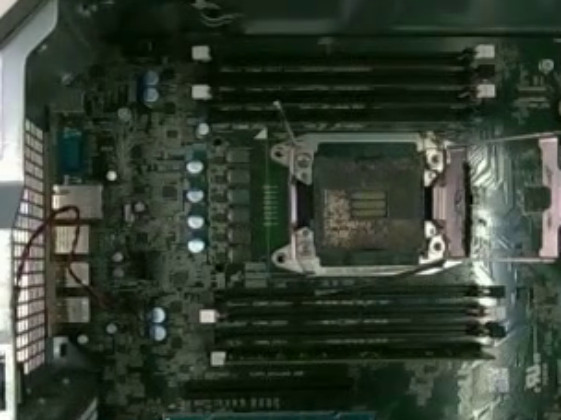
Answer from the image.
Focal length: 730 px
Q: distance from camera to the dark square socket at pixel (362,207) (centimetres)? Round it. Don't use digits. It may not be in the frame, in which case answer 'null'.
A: Thirty-nine centimetres
